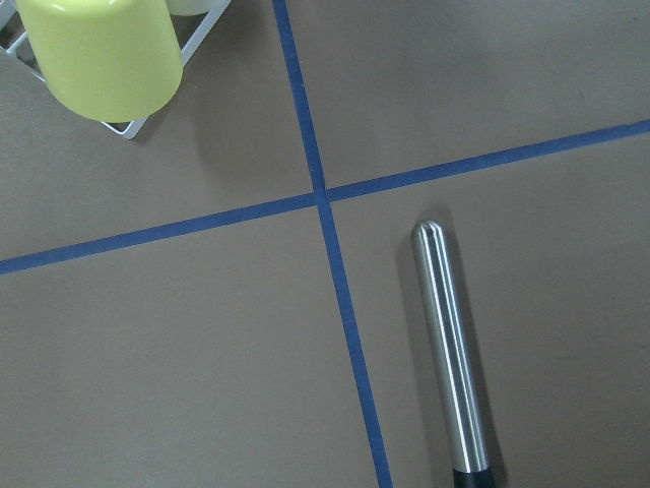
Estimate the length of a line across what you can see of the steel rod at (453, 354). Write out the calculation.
Physical span ≈ 2.4 cm
Edge pixels: (433, 358), (467, 352)
Apparent span = √((467 − 433)² + (358 − 352)²) = 35 px
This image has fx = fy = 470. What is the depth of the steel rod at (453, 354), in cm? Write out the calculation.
Distance from the camera = focal length × physical span / apparent span = 470 × 2.4 / 35 = 32.2 cm
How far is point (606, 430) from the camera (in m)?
0.344
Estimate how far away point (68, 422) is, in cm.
34.3
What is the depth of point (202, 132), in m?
0.349
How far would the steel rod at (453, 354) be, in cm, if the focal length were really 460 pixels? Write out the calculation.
Distance from the camera = focal length × physical span / apparent span = 460 × 2.4 / 35 = 31.5 cm
